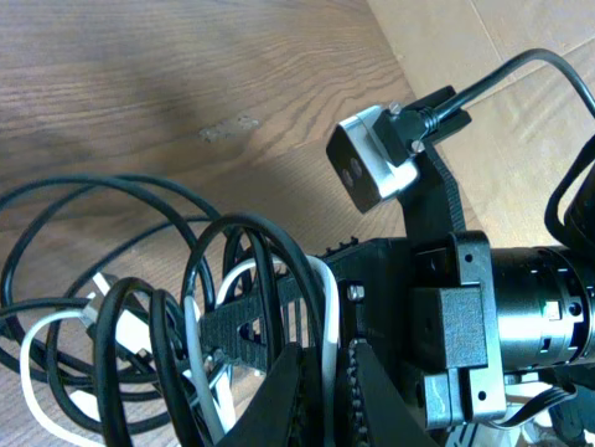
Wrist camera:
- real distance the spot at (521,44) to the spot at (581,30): 8.7 cm
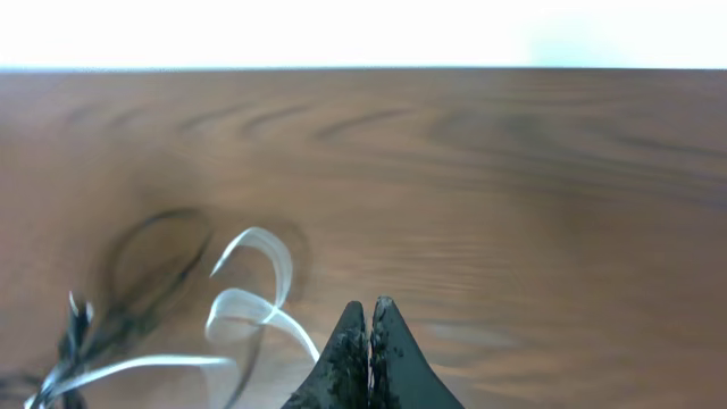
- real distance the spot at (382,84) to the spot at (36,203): 48.5 cm
